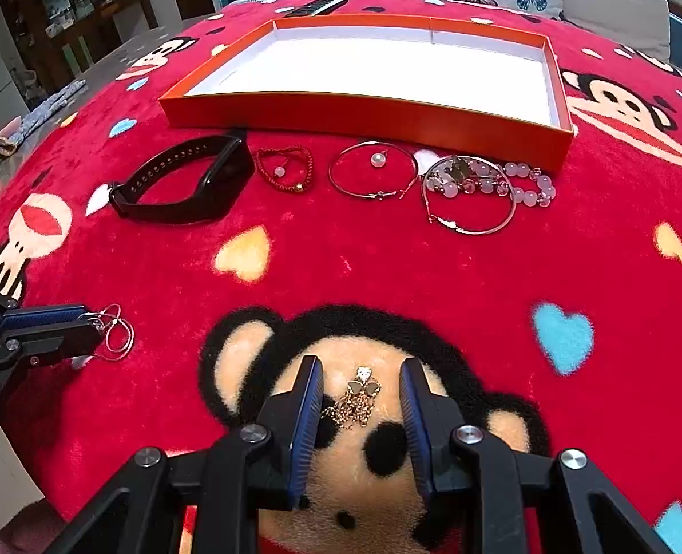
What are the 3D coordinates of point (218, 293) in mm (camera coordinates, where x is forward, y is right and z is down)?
(153, -56, 7)

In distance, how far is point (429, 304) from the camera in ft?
0.452

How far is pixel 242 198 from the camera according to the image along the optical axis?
0.608ft

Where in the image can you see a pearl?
(378, 158)

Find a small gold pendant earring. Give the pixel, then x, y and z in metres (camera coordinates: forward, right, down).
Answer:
(357, 402), at (0.120, 0.006, 0.045)

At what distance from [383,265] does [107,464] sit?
15.4 centimetres

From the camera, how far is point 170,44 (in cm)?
42.0

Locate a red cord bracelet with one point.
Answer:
(284,167)

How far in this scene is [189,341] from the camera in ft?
0.464

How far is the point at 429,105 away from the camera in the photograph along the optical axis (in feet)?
0.539

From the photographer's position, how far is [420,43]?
0.285 metres

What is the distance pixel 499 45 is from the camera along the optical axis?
0.838ft

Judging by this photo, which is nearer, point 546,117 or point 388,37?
point 546,117

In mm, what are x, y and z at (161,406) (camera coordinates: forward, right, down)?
(126, -76, 54)

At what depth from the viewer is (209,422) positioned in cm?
12.1

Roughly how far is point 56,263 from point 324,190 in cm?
19.0

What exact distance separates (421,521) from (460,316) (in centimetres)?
8.0

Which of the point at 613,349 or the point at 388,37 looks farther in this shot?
the point at 388,37

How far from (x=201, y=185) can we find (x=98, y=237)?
9.4 centimetres

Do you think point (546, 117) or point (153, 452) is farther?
point (546, 117)

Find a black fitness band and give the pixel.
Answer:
[180, 183]
